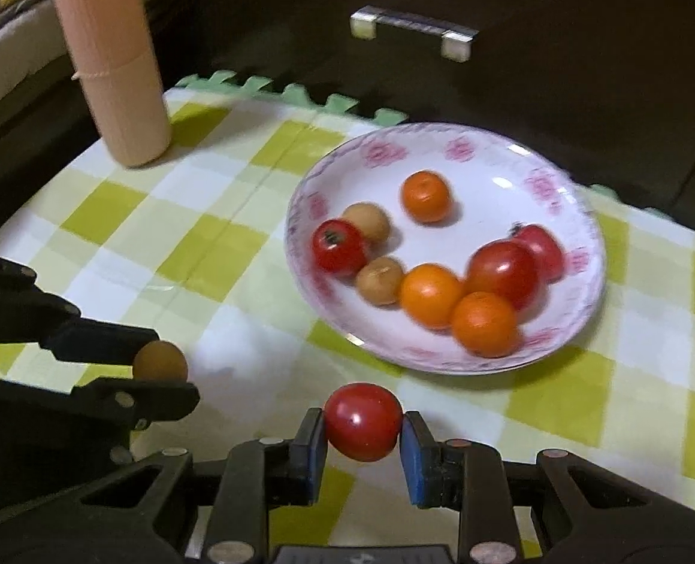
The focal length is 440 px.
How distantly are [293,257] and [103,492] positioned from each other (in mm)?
173

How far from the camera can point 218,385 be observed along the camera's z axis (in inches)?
8.89

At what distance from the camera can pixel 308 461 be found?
10.6cm

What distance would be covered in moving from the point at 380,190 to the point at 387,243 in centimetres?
4.3

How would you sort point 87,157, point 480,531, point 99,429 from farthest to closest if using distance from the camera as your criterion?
point 87,157
point 99,429
point 480,531

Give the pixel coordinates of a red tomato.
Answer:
(363,421)

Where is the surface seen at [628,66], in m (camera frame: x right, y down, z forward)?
(0.182, -0.147, 0.226)

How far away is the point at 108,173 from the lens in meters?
0.328

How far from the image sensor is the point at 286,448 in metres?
0.110

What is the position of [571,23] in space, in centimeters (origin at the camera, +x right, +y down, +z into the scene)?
(14.3, -17.3, 22.9)

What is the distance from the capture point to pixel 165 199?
1.010ft

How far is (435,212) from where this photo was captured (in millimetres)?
263

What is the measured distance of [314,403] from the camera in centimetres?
21.9

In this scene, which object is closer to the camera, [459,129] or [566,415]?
[566,415]

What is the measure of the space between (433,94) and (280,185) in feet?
0.464

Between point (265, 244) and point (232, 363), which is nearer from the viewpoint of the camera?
point (232, 363)

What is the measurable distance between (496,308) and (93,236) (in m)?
0.274

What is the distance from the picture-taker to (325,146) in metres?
0.333
